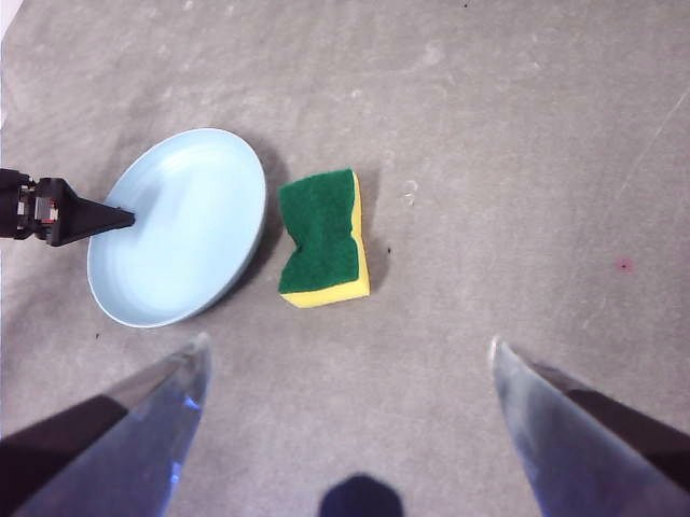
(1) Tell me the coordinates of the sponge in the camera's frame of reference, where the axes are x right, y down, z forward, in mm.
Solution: (-21, 11, 353)
